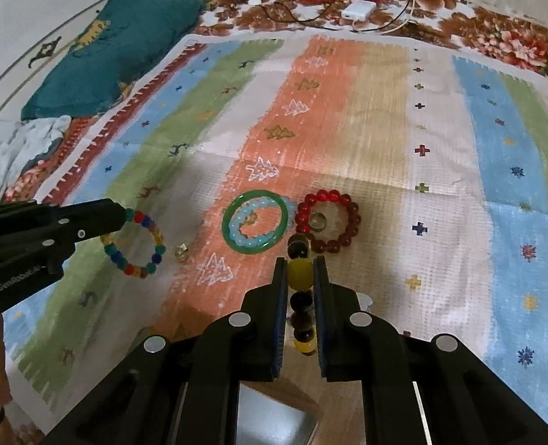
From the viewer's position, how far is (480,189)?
0.846 feet

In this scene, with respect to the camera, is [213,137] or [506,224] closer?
[506,224]

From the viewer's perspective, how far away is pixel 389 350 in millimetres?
64

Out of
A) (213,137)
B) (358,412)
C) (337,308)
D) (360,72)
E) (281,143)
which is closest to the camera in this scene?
(337,308)

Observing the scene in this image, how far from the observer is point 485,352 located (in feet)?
0.566

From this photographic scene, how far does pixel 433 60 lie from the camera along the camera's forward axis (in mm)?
421

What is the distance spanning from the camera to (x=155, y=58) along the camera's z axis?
1.977 ft

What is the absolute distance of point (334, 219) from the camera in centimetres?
28.2

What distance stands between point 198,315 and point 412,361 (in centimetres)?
22.2

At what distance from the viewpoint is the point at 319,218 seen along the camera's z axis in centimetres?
28.5

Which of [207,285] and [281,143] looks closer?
[207,285]

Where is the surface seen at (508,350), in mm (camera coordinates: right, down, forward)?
(210, 127, 165)

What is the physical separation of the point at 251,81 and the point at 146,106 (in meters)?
0.231

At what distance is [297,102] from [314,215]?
213mm

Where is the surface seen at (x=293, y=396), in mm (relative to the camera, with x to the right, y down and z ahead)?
(12, 146, 197)

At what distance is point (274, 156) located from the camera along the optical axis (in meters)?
0.345

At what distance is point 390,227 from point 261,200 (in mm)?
144

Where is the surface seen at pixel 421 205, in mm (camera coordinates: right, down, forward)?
(158, -17, 267)

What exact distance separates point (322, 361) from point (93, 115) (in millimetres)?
698

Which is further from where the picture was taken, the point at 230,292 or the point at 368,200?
the point at 368,200

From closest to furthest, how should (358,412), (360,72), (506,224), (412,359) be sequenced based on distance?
(412,359) < (358,412) < (506,224) < (360,72)

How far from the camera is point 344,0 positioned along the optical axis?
61.7 cm

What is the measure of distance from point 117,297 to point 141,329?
0.051 meters
